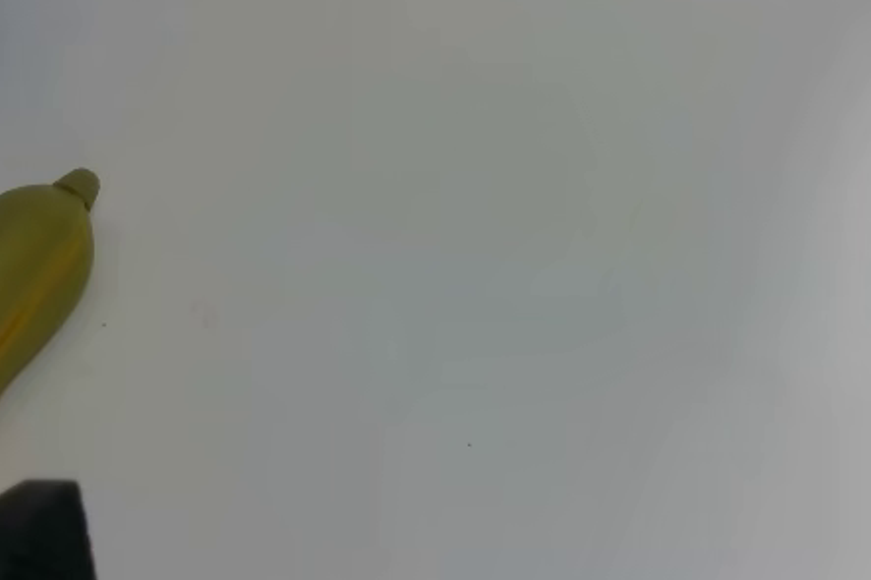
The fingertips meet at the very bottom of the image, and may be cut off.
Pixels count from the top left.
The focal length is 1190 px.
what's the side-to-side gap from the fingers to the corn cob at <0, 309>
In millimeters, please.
206 mm left, roughly.
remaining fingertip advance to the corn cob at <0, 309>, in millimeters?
I'd say 318 mm.
